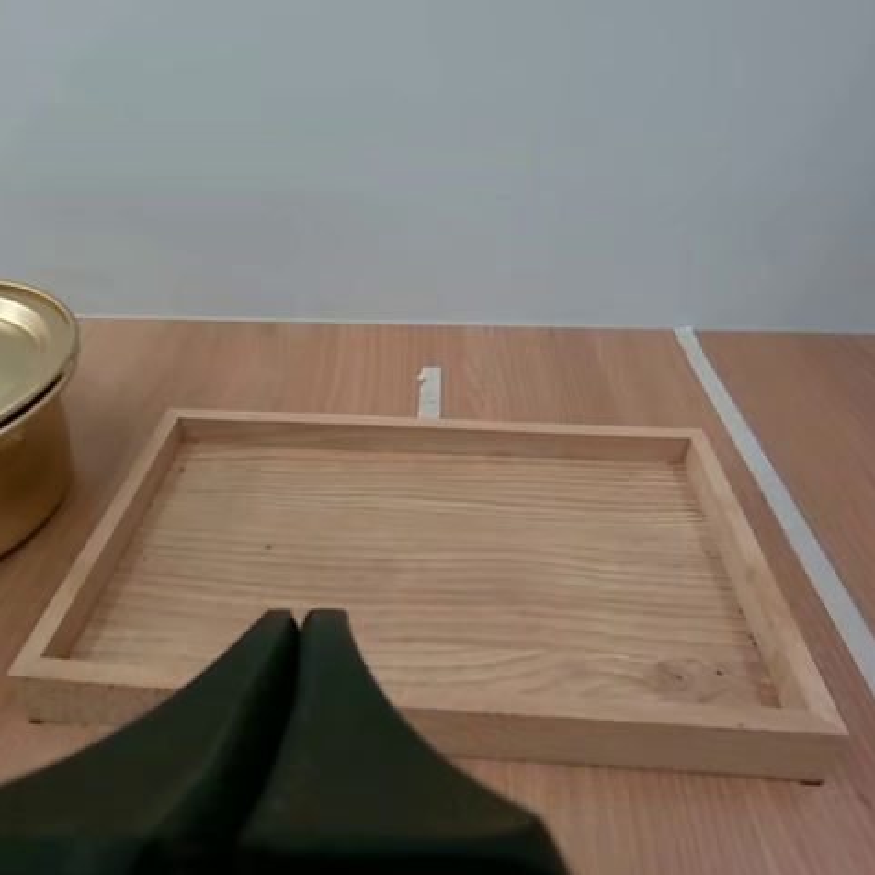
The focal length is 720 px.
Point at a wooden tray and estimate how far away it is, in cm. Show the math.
Location: (559, 596)
Opposite edges: (80, 558), (788, 607)
Span in the image = √((788 - 80)² + (607 - 558)²) = 710 px
Real span ≈ 25.8 cm
Distance = focal length × real span / span in the image = 720 × 25.8 / 710 = 26.2 cm
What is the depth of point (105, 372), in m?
0.435
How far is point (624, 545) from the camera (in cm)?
29.5
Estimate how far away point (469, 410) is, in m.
0.394
